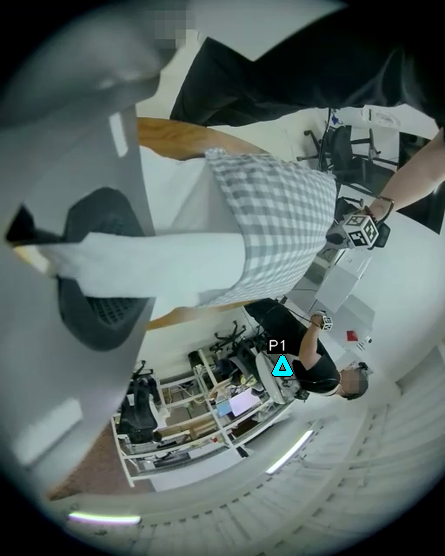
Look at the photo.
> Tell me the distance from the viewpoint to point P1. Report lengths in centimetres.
99.2 cm
